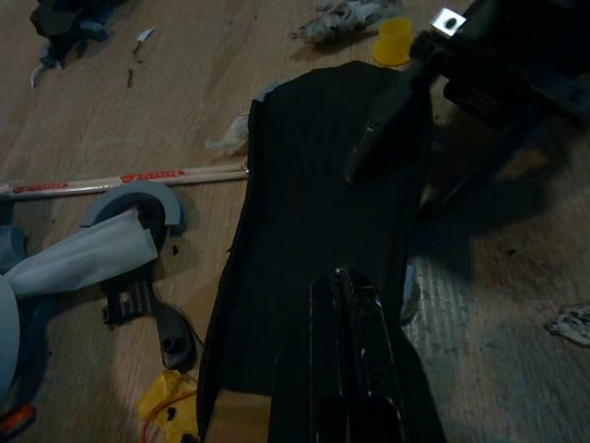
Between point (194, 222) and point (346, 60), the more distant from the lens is point (346, 60).
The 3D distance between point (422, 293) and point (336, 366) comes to 12 cm.
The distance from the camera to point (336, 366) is 7 cm.
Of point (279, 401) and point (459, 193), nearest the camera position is point (279, 401).
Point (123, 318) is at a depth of 20 cm.
